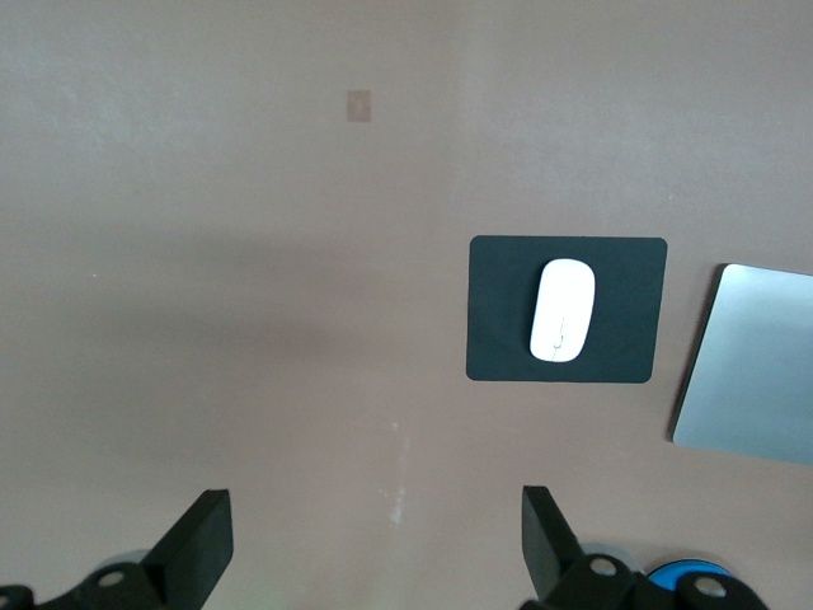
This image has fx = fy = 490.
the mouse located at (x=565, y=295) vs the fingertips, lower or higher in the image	higher
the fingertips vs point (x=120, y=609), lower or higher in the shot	higher
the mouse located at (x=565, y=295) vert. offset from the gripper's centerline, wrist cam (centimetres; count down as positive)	-5
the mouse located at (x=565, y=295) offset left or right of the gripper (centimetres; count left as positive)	-17
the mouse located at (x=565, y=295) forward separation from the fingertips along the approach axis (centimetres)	36
